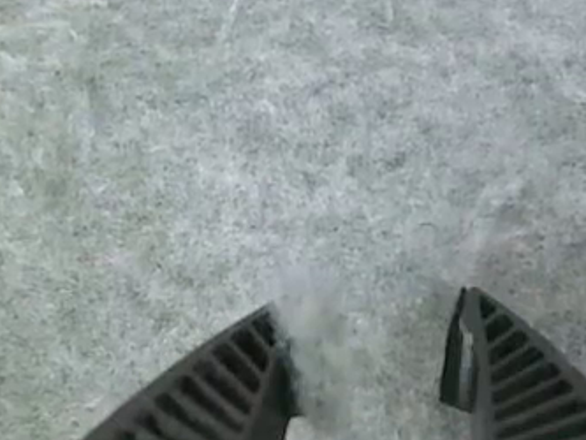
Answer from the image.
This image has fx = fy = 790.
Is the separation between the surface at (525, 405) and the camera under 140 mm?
yes
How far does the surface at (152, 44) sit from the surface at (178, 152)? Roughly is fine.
35 mm
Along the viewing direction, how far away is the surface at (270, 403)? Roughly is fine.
119 mm
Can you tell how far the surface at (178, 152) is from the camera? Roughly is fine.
208 mm
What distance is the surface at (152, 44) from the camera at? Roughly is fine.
223 mm
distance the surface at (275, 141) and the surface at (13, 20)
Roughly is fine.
88 mm
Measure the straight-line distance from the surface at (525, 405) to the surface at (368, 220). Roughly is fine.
95 mm
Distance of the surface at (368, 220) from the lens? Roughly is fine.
192 mm
